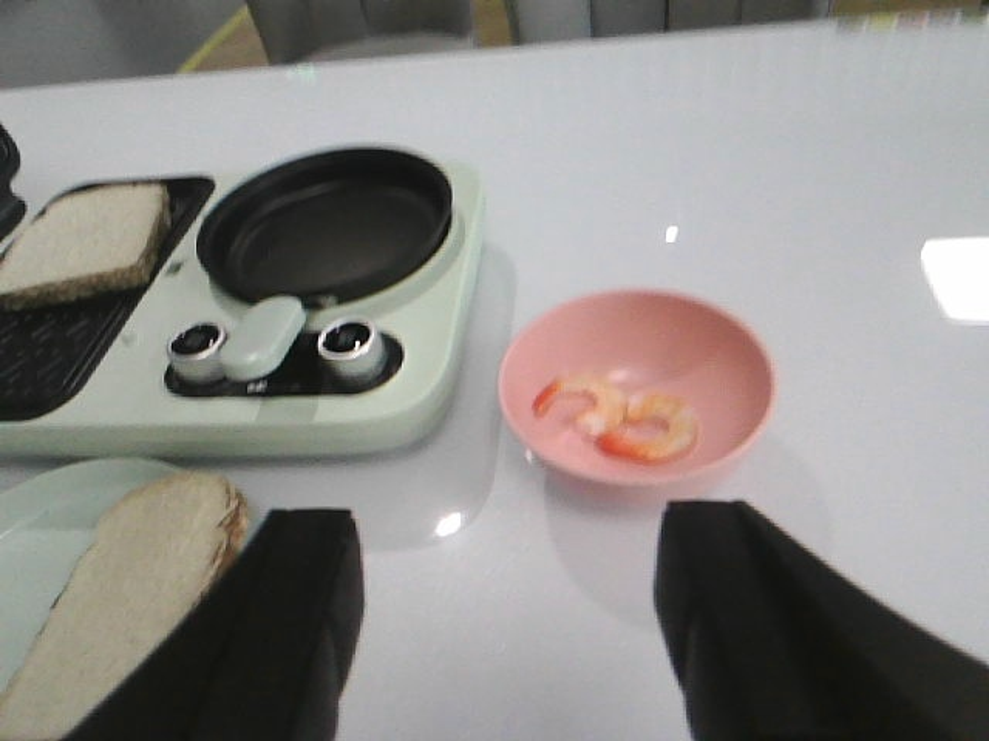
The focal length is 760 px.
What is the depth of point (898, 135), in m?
0.585
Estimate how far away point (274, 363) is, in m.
0.366
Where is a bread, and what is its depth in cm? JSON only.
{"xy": [170, 536], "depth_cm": 36.3}
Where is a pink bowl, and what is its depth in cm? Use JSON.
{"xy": [654, 340], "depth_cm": 41.5}
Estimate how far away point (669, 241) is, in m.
0.531
